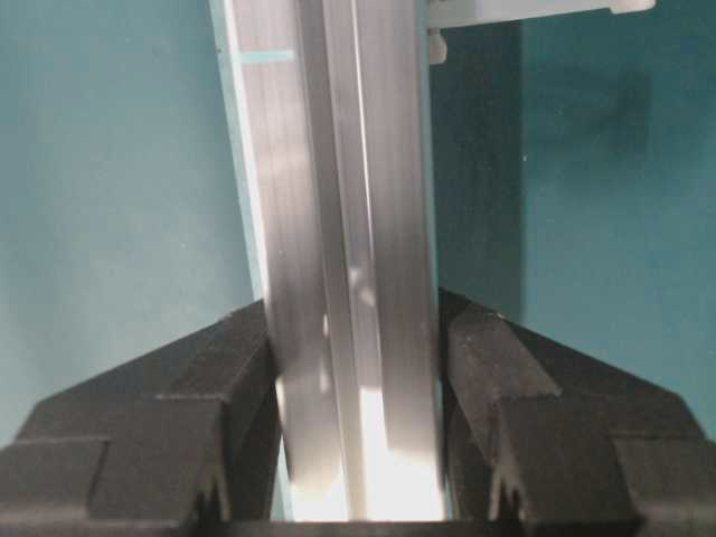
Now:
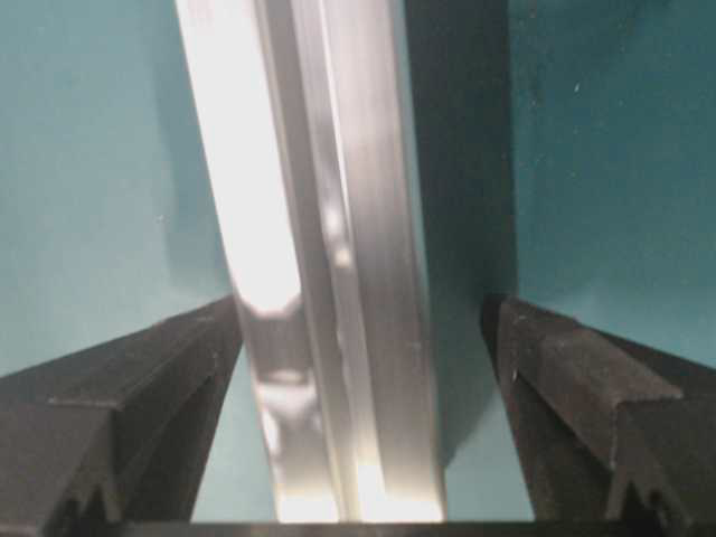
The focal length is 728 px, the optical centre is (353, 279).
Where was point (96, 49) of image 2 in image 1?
[153, 99]
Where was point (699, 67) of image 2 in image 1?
[649, 143]
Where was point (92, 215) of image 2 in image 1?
[139, 231]
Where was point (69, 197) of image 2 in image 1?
[121, 216]
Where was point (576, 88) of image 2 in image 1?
[550, 154]
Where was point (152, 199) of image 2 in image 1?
[192, 222]
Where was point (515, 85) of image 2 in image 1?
[500, 148]
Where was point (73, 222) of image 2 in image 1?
[122, 236]
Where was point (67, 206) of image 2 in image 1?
[119, 223]
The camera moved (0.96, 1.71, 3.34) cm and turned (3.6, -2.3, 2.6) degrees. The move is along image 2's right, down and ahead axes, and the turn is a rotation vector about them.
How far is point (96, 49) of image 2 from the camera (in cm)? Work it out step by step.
Match in image 1: (153, 99)
Lens distortion: small
With the camera's turn undone = (153, 99) rotated by (-3.6, 2.3, -2.6) degrees = (180, 157)
Shift in y = 157 - 49 = 108 px
Pixels from centre = 157 - 279 = -122 px
Depth = (focal length * move down - pixels from centre * move ahead) / shift = (728 * 1.71 - (-122) * 3.34) / 108 = (1244.88 - (-407.48)) / 108 = 1652.36 / 108 = 15.3 cm
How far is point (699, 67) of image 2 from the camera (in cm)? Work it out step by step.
Match in image 1: (649, 143)
Lens distortion: small
With the camera's turn undone = (649, 143) rotated by (-3.6, 2.3, -2.6) degrees = (675, 174)
Shift in y = 174 - 67 = 107 px
Pixels from centre = 174 - 279 = -105 px
Depth = (focal length * move down - pixels from centre * move ahead) / shift = (728 * 1.71 - (-105) * 3.34) / 107 = (1244.88 - (-350.7)) / 107 = 1595.58 / 107 = 14.9 cm
